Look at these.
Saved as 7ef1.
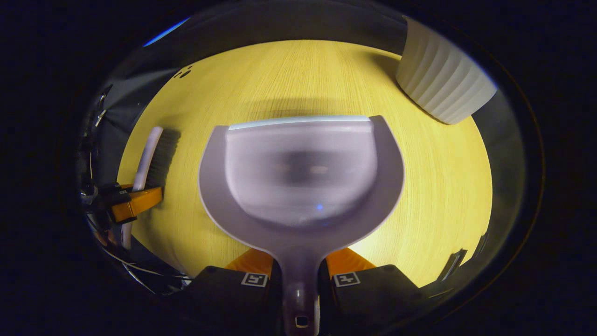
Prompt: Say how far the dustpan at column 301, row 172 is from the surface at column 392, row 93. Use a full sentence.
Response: Measured in 3D, the distance from the dustpan at column 301, row 172 to the surface at column 392, row 93 is 10.4 in.

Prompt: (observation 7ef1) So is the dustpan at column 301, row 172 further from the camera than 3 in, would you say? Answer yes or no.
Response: yes

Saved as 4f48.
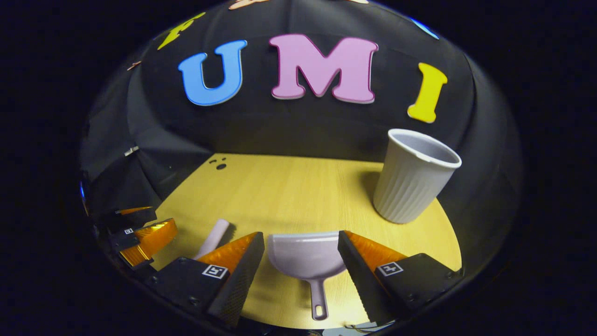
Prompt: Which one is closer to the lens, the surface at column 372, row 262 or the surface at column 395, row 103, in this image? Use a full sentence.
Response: Comparing the surface at column 372, row 262 and the surface at column 395, row 103, the smaller distance from the camera belongs to the surface at column 372, row 262.

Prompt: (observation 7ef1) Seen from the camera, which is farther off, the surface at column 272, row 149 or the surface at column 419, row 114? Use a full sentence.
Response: Between the surface at column 272, row 149 and the surface at column 419, row 114, the one lying at greater depth is the surface at column 419, row 114.

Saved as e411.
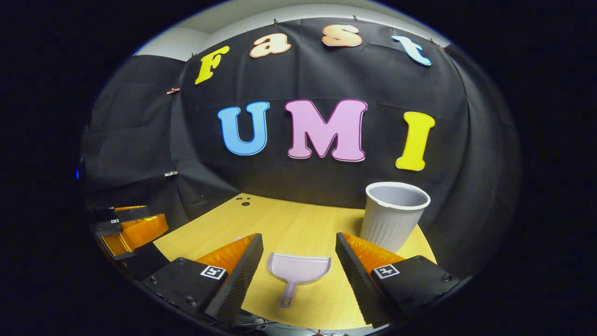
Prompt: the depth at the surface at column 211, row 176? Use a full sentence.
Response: By my estimate, the surface at column 211, row 176 is 27.6 in from the camera.

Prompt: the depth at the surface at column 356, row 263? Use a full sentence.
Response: The camera sees the surface at column 356, row 263 at a depth of 3.2 in.

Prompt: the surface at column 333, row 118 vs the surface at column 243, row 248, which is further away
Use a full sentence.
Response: Of the surface at column 333, row 118 and the surface at column 243, row 248, the camera is farther from the surface at column 333, row 118.

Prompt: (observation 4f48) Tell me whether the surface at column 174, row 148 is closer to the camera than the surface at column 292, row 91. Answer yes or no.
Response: no

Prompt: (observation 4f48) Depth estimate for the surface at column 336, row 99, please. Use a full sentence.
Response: The distance between the lens and the surface at column 336, row 99 is 14.8 in.

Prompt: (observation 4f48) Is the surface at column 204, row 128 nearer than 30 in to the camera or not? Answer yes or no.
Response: yes

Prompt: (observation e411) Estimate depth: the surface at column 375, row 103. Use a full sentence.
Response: The distance between the lens and the surface at column 375, row 103 is 15.5 in.

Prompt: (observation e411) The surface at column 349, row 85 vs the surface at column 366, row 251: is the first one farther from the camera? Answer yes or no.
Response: yes

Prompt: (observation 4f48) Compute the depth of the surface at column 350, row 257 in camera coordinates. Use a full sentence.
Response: Seen from the camera, the surface at column 350, row 257 lies at a depth of 4.0 in.

